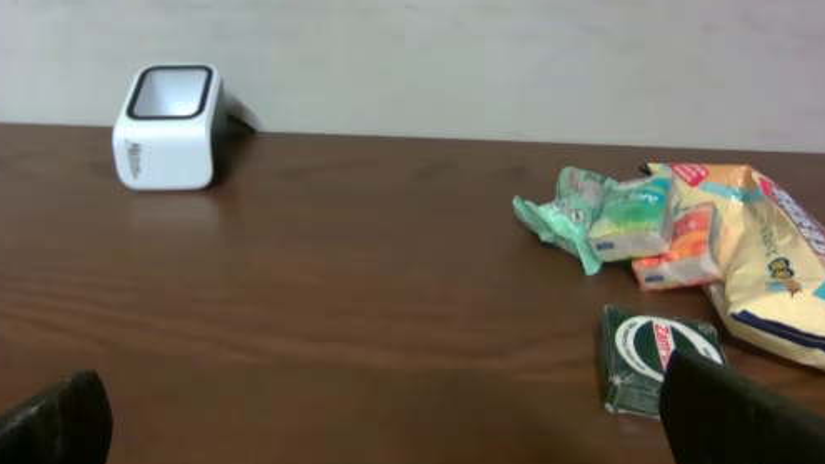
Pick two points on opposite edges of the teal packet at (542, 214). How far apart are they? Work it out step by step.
Actual span: about 5.8 cm
Edge pixels: (515, 210), (591, 222)
Apparent span = sqrt((591 - 515)^2 + (222 - 210)^2) = 77 px
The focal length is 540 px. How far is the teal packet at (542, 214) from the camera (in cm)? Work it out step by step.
Depth = focal length * actual span / apparent span = 540 * 5.8 / 77 = 40.7 cm
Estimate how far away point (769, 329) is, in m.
0.302
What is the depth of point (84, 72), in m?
0.614
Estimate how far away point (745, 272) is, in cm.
33.7
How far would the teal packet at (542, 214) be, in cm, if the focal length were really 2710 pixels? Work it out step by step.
Depth = focal length * actual span / apparent span = 2710 * 5.8 / 77 = 204.1 cm
